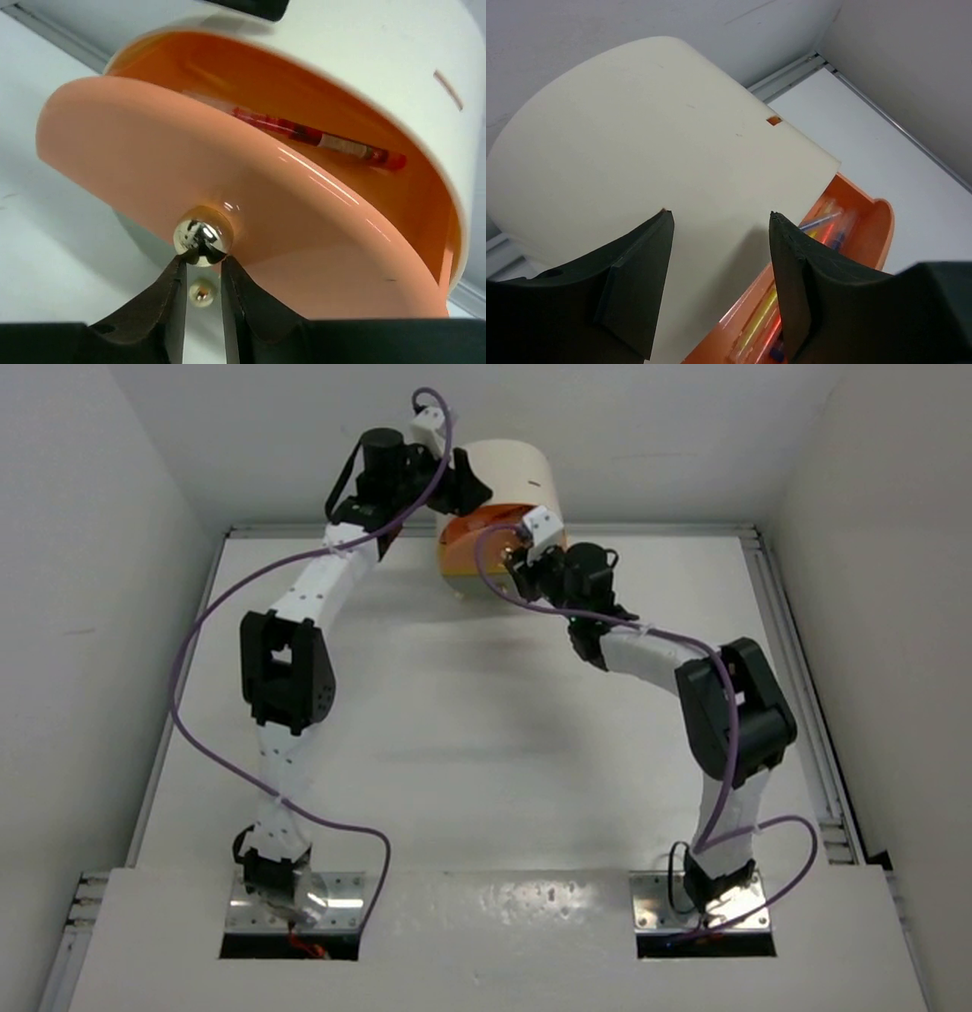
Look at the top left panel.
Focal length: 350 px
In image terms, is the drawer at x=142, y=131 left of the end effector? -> yes
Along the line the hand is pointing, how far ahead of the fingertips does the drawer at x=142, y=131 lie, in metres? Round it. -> 0.03
